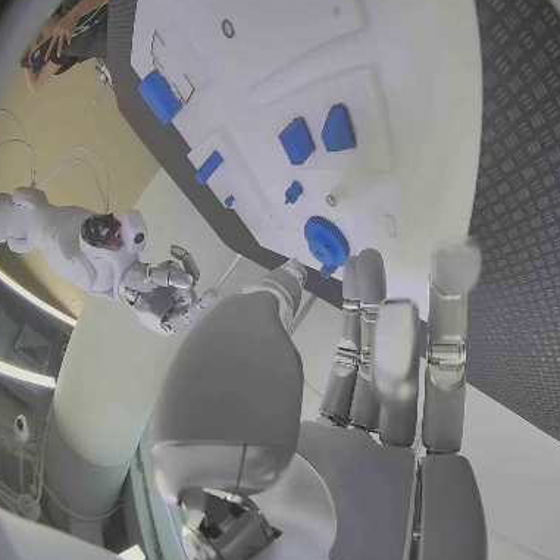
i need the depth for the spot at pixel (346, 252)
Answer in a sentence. The z-distance from the camera to the spot at pixel (346, 252) is 0.210 meters.
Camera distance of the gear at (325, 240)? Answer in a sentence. Relative to the camera, the gear at (325, 240) sits at a depth of 0.218 meters.
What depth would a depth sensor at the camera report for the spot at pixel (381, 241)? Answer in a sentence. Along the camera's viewing axis, the spot at pixel (381, 241) is 0.171 meters out.
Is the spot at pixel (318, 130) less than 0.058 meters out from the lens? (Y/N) N
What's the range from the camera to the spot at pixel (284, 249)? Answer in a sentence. The camera sees the spot at pixel (284, 249) at a depth of 0.357 meters.
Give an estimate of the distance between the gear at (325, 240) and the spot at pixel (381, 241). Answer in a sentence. Measured point to point, the gear at (325, 240) and the spot at pixel (381, 241) are 0.065 meters apart.
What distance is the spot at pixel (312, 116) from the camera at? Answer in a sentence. The estimated depth of the spot at pixel (312, 116) from the camera is 0.121 meters.
